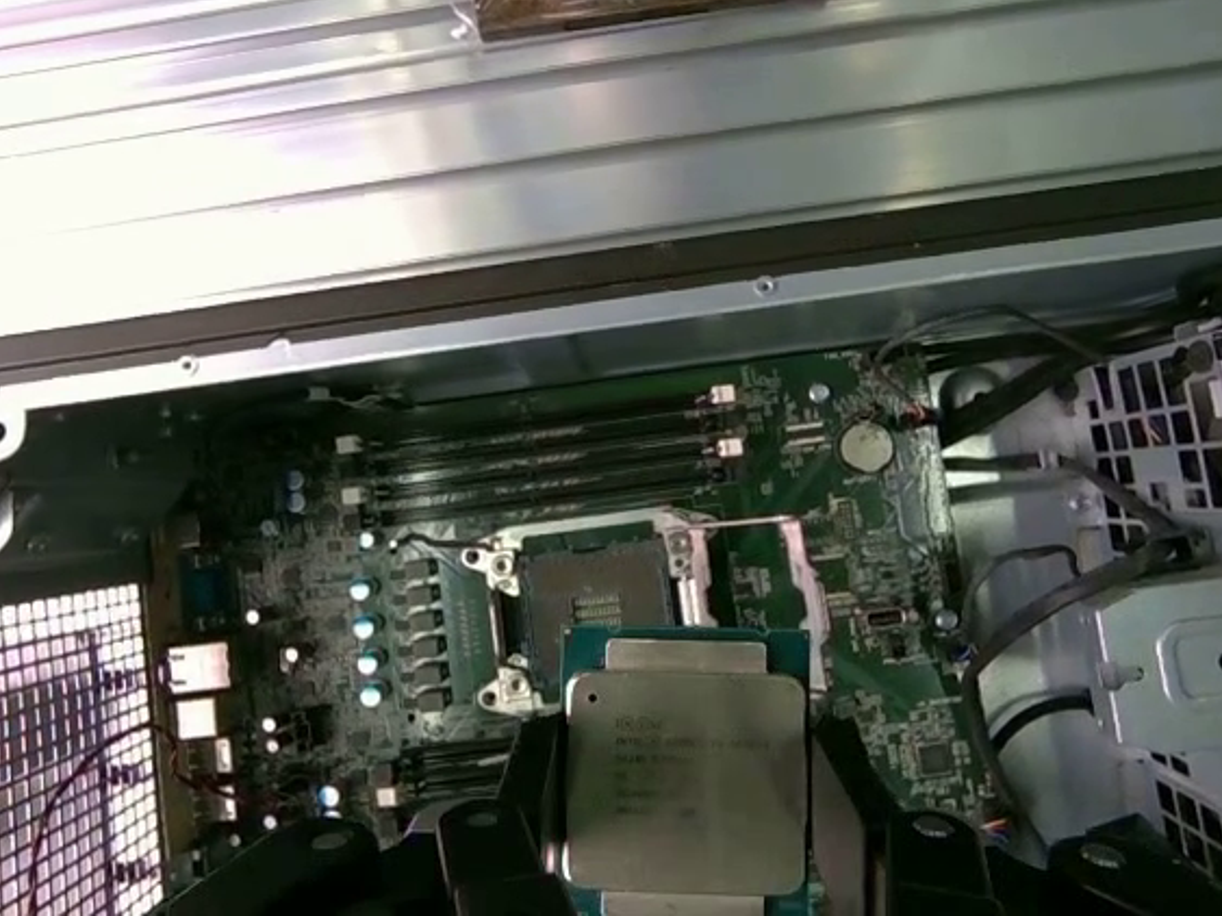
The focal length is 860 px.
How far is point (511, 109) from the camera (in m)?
0.385
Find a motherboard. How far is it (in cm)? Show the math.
Position in the image: (398, 556)
Edge pixels: (192, 636), (954, 583)
Size in the image = sqrt((954 - 192)^2 + (636 - 583)^2) = 764 px
True size: about 29.7 cm
Depth = focal length * true size / size in the image = 860 * 29.7 / 764 = 33.4 cm
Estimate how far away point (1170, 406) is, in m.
0.290
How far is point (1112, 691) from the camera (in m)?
0.252
